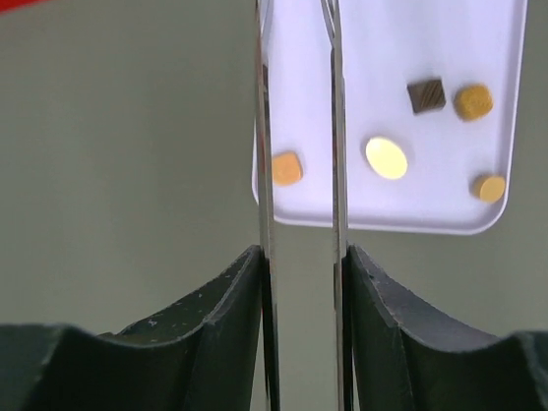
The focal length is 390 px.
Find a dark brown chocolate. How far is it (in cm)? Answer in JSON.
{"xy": [427, 96], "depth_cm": 32.4}
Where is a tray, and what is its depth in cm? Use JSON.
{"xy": [420, 19], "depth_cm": 33.0}
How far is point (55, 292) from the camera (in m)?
0.35
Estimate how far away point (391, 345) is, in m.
0.07
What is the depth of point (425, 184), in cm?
34.2
